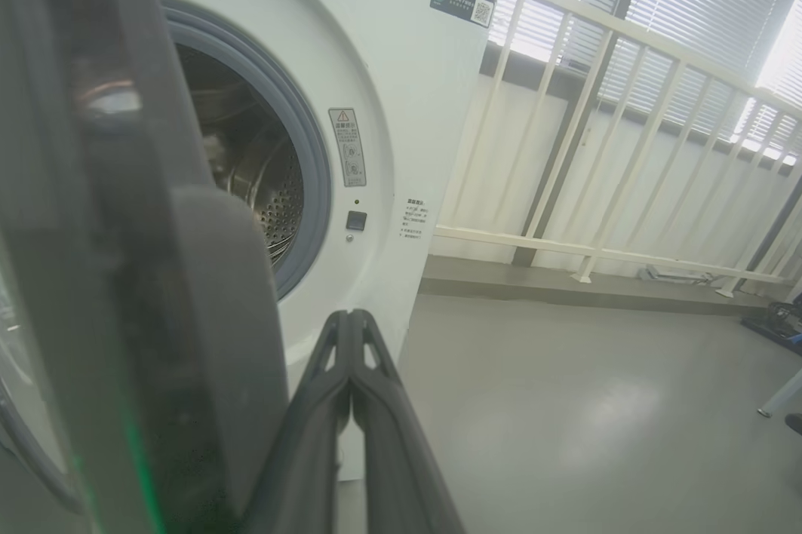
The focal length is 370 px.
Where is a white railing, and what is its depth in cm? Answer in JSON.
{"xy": [748, 203], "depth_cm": 178.2}
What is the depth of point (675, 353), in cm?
138.4
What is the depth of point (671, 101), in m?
1.387
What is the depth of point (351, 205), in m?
0.433
